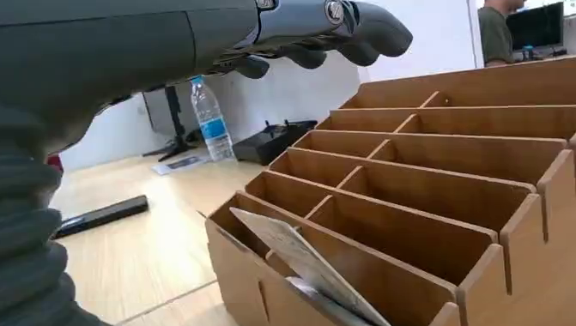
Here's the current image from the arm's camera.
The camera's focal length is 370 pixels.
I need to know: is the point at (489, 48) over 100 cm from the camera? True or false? True
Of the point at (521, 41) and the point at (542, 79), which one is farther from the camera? point at (521, 41)
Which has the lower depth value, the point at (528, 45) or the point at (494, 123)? point at (494, 123)
